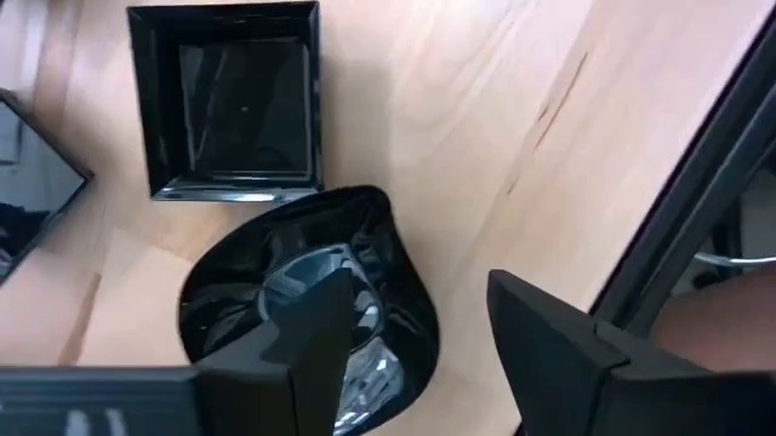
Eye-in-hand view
Prompt: what sideways move puts the gripper in line with the ruffled dish located at column 230, row 285?
A. left by 6 cm
B. right by 6 cm
Response: A. left by 6 cm

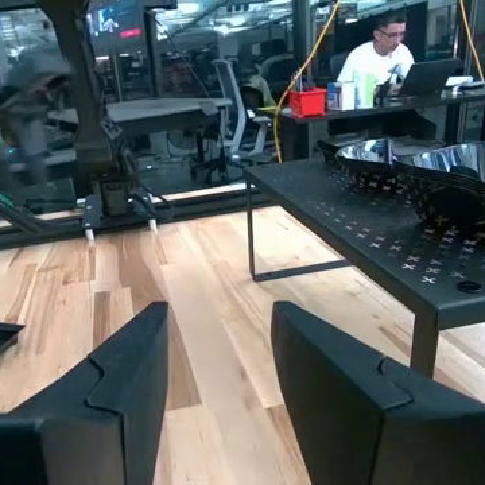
Prompt: what sideways move puts the gripper in line with the legged rack located at column 392, row 231?
A. left by 12 cm
B. right by 12 cm
Response: B. right by 12 cm

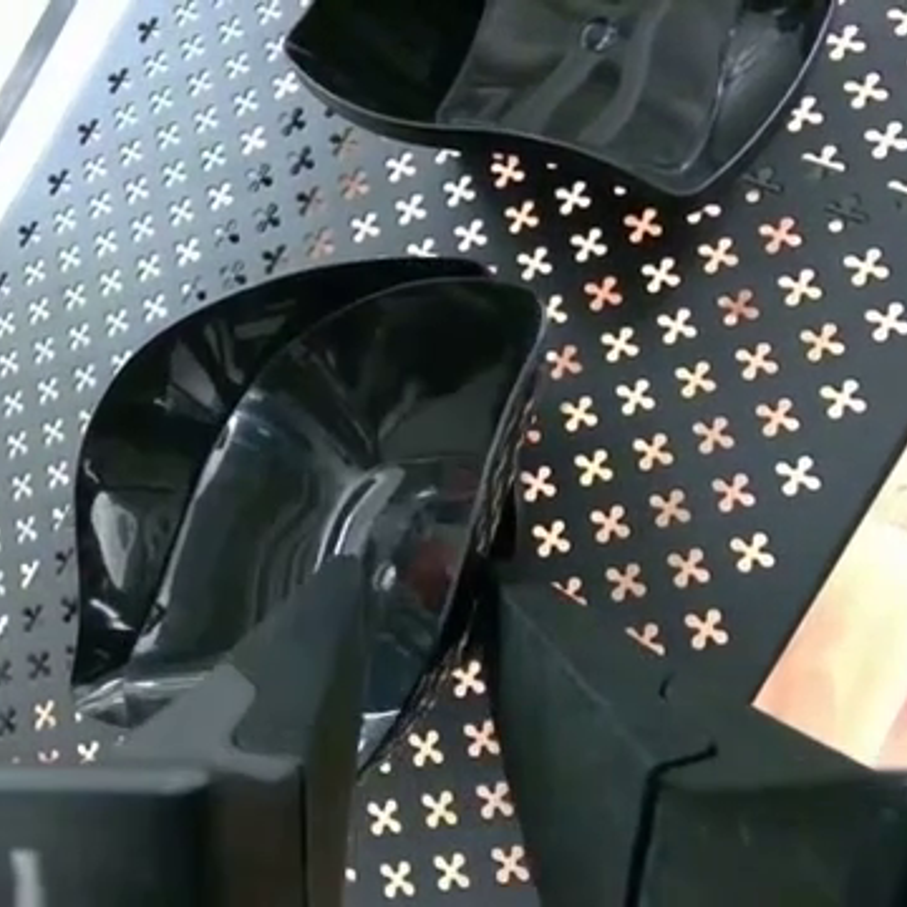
Prompt: what sideways move puts the gripper in line with the perforated black rack located at column 686, row 301?
A. right by 5 cm
B. left by 5 cm
Response: A. right by 5 cm

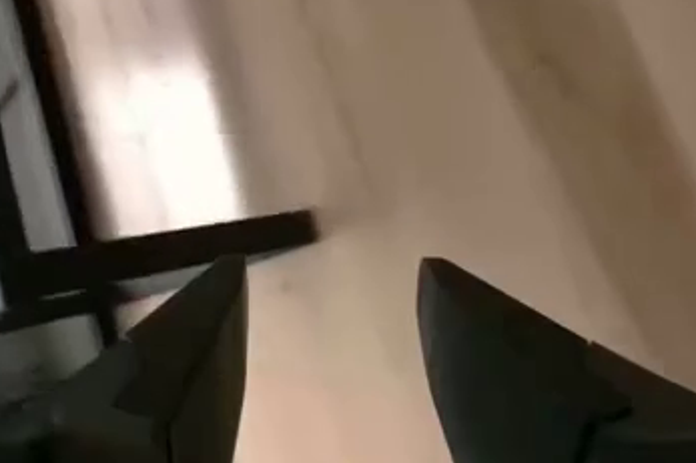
Prompt: what sideways move puts the gripper in line with the black frame rail located at column 169, row 243?
A. right by 5 cm
B. left by 5 cm
Response: B. left by 5 cm

